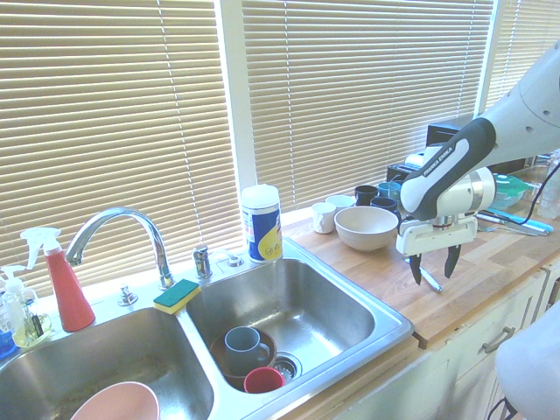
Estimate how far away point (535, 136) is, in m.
0.46
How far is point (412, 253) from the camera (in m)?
0.81
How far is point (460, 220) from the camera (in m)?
0.79
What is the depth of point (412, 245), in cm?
79.7
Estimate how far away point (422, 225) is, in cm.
78.6
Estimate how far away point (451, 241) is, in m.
0.82
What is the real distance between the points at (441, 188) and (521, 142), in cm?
14.0
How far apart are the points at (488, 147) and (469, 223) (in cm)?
36.6
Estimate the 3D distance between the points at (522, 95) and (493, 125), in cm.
5.0
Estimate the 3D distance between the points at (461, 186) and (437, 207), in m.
0.06
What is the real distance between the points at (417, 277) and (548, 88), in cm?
52.8
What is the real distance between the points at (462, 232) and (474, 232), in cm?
3.2
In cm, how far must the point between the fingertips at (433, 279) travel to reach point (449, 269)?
4.6
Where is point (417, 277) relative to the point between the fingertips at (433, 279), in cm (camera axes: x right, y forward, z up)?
-5.1, -2.7, 1.0
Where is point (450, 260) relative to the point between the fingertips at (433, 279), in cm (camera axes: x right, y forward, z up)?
3.4, -1.7, 5.1
